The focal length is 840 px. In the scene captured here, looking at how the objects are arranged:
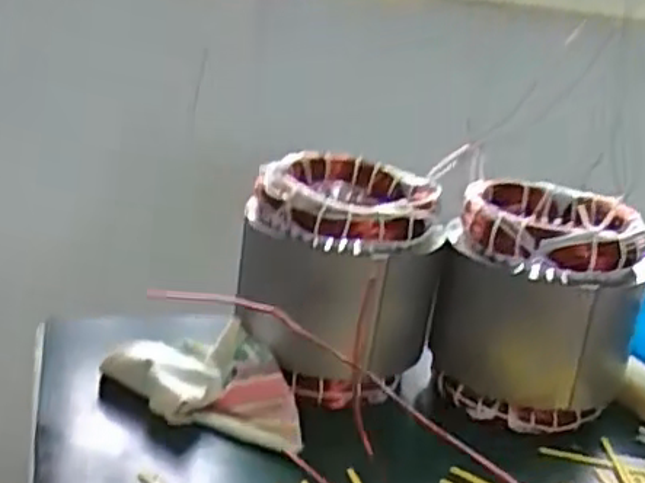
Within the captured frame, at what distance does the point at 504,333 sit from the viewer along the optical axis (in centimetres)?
62.7

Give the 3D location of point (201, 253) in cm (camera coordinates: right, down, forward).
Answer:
(-21.2, 2.2, 147.2)

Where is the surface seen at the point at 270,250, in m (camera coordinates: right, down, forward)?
(-0.039, 0.007, 0.633)

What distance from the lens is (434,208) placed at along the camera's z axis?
627mm

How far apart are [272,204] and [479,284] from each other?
16.3cm

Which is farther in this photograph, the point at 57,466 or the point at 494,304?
the point at 494,304

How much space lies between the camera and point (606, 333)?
630 millimetres

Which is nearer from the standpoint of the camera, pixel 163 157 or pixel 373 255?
pixel 373 255

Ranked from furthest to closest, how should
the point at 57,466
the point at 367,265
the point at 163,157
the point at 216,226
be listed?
the point at 216,226 → the point at 163,157 → the point at 367,265 → the point at 57,466

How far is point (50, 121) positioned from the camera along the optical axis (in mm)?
1221

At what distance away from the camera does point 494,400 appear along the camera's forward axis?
2.110 ft

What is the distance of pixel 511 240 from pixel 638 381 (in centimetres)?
17.1

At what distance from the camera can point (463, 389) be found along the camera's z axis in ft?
2.14

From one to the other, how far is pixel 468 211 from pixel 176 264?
2.895 feet

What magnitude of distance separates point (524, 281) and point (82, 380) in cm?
33.4

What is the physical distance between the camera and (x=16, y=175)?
1372mm

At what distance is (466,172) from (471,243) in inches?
2.59

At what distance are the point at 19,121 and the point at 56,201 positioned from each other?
0.19 meters

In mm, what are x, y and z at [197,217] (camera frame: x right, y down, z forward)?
(-208, -40, 1397)

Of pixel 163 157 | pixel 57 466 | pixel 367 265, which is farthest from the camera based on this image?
pixel 163 157

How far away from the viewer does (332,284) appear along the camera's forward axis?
2.066 ft

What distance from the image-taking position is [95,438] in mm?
583

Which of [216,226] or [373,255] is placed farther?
[216,226]
